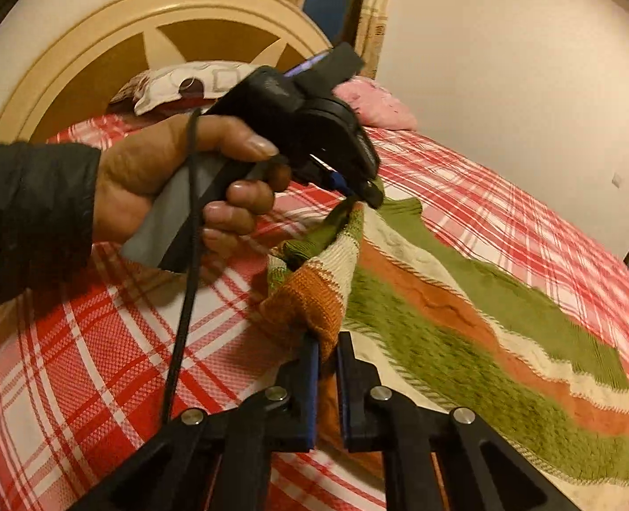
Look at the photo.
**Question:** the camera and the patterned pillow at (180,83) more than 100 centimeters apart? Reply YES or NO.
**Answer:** NO

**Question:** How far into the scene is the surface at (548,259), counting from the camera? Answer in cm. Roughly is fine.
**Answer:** about 40 centimeters

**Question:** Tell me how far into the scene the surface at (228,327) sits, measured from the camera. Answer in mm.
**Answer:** about 171 millimeters

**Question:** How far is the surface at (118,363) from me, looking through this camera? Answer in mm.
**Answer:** about 130 millimeters

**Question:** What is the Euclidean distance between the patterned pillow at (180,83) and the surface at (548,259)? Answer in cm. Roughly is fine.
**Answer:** about 92 centimeters

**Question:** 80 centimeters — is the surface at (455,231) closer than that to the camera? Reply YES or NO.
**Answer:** YES

